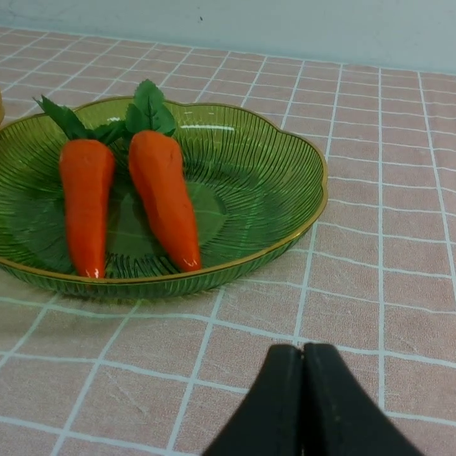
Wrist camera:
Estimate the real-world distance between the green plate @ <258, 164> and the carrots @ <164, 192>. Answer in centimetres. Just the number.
9.8

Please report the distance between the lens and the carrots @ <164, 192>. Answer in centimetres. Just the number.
38.9

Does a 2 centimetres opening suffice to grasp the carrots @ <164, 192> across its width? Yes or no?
No.

